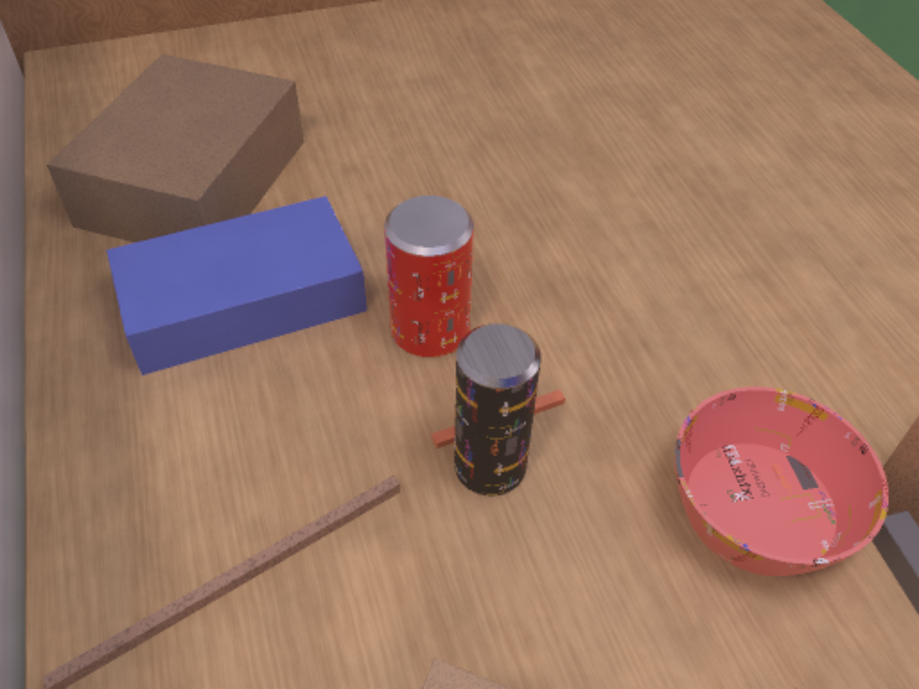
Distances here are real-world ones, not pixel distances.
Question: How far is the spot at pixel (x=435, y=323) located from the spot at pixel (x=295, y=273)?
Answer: 125mm.

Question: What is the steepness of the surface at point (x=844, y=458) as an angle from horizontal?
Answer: 72 deg.

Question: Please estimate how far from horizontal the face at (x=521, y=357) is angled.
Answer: 1 deg.

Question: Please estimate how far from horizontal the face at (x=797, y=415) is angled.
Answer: 74 deg.

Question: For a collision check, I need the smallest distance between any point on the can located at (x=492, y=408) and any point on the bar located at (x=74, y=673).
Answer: 42mm.

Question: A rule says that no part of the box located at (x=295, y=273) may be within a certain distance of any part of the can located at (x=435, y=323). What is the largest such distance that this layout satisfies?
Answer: 26mm.

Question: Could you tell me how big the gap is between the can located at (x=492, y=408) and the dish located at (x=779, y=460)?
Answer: 99mm.

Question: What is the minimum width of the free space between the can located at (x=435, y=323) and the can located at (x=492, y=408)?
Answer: 84mm.

